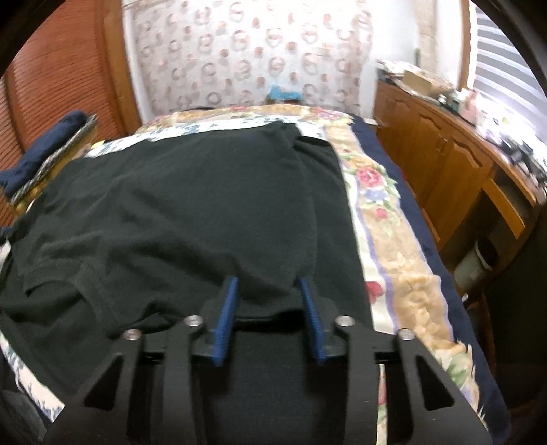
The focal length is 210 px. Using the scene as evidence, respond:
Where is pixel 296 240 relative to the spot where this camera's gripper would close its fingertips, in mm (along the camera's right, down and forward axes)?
(17, -28, 6)

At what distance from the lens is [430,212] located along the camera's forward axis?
1007 millimetres

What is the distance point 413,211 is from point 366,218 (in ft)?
0.636

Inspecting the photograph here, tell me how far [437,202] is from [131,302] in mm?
1362

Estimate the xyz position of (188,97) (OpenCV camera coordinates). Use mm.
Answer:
(-808, -1333, 1762)

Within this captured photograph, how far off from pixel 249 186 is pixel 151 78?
2402 millimetres

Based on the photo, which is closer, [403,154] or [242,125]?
[242,125]

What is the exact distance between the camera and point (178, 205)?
148 mm

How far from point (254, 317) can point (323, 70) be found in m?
2.084

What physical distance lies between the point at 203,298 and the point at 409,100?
1.682 m

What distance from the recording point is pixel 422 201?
3.596ft

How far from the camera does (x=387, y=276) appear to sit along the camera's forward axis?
0.398m

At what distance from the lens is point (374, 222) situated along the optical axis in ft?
1.707

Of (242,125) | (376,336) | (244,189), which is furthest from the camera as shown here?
(242,125)

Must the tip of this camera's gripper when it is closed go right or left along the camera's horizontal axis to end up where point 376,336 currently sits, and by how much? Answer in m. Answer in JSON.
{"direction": "right", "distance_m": 0.042}

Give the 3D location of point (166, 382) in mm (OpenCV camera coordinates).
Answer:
(-29, 44, 43)

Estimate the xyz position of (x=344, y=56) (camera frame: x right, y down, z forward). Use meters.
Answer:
(0.685, -1.534, 1.338)

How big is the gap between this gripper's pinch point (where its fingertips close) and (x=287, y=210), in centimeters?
5.6

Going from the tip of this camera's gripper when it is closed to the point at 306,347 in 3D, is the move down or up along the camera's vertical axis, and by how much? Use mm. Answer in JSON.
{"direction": "down", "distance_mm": 27}

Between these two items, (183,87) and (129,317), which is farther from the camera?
(183,87)

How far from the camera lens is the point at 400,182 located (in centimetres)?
66.1

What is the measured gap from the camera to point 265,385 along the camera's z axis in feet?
0.275

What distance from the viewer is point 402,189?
63.0 centimetres

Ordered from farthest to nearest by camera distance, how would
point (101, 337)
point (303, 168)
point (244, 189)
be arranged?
point (303, 168), point (244, 189), point (101, 337)

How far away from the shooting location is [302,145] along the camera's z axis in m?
0.231

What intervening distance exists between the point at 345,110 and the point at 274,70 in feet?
2.531

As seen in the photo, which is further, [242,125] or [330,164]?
[242,125]
